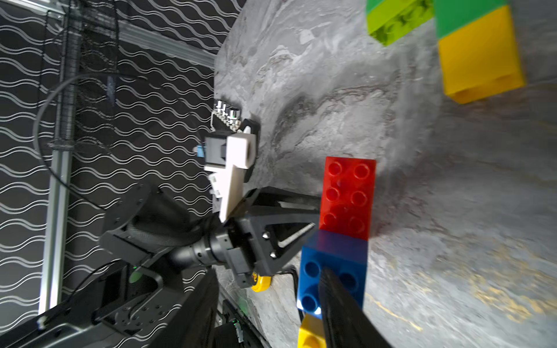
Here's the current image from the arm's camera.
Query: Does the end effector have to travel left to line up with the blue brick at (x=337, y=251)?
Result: nope
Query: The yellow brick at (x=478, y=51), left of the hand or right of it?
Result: right
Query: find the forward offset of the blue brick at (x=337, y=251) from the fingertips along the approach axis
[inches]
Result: about 0.3 in
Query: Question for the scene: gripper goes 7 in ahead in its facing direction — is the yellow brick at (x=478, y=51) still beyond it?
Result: nope
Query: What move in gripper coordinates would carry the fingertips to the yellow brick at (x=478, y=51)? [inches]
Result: right by 5.0 in, up by 3.8 in and forward by 3.0 in
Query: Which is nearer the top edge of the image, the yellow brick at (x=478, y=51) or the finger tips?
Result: the yellow brick at (x=478, y=51)
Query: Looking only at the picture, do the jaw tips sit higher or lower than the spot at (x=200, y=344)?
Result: higher
